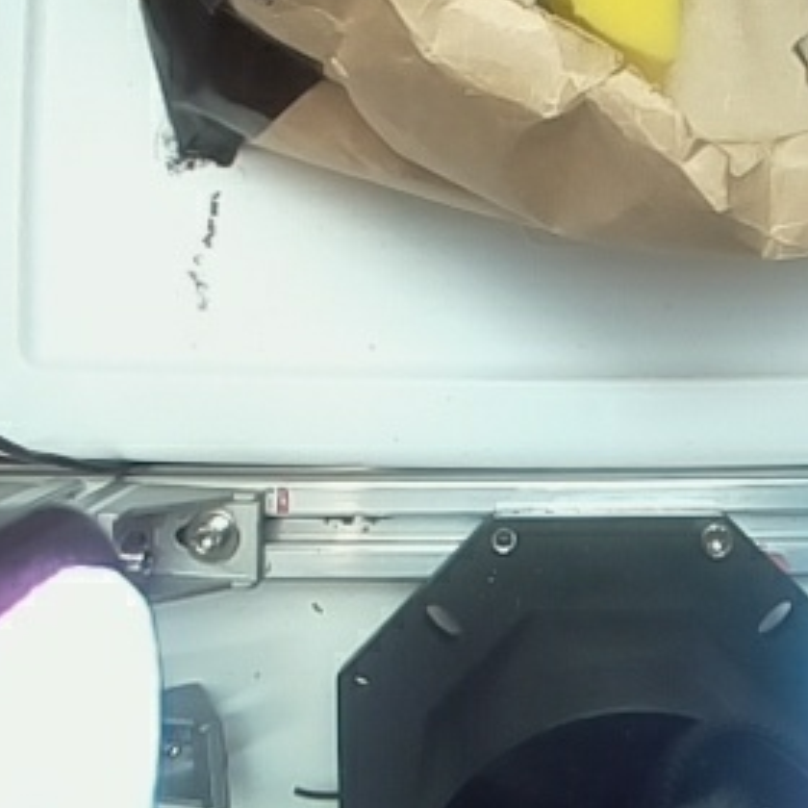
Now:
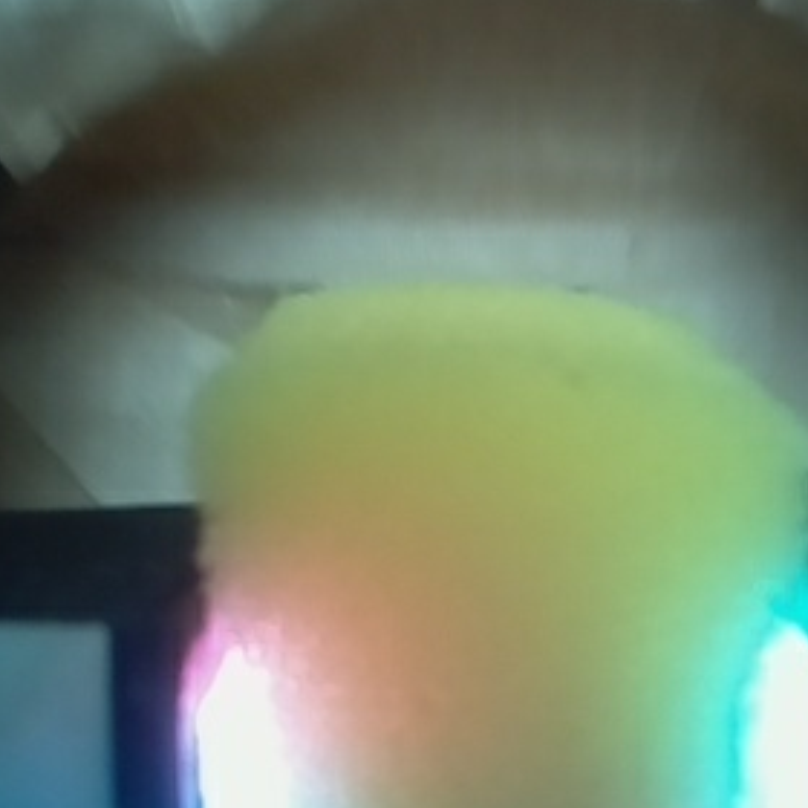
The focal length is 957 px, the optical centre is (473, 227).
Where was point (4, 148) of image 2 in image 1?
out of view
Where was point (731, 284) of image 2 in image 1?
out of view
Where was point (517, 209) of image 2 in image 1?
out of view
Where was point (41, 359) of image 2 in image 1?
out of view
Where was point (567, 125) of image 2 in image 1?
out of view
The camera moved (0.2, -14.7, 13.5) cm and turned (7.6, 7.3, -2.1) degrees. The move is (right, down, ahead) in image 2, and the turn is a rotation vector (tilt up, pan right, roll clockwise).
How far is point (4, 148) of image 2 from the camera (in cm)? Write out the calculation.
In image 1: out of view, so can't triangulate
Depth by eye ≈ 10.4 cm
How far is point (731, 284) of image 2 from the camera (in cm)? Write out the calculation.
In image 1: out of view, so can't triangulate
Depth by eye ≈ 19.2 cm
